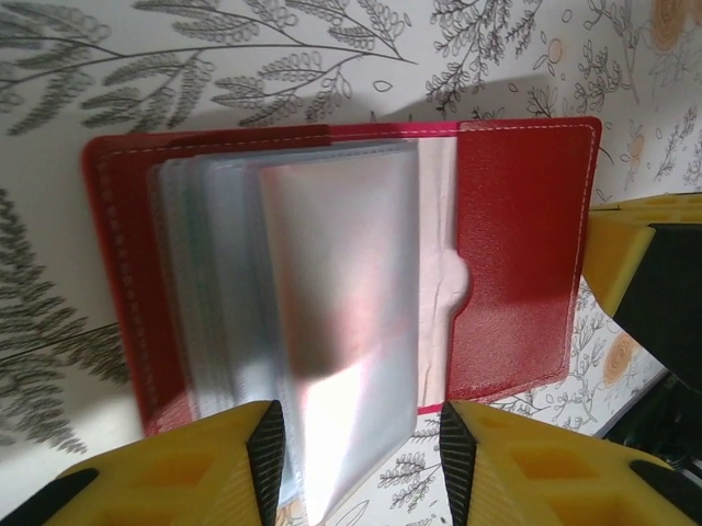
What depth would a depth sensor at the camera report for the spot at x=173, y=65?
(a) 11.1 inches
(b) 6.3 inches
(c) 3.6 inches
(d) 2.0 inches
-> c
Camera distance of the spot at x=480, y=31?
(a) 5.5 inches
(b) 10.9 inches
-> a
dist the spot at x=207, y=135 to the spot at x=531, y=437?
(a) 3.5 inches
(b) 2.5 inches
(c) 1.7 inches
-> a
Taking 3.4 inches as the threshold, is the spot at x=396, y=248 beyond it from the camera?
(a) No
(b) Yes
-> b
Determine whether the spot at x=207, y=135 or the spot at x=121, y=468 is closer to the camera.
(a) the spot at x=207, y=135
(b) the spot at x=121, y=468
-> b
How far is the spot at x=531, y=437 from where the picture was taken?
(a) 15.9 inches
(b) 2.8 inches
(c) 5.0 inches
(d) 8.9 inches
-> b
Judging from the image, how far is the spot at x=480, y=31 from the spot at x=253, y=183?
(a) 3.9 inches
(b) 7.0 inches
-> a
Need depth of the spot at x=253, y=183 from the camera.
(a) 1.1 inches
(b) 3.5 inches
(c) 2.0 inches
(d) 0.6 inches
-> b
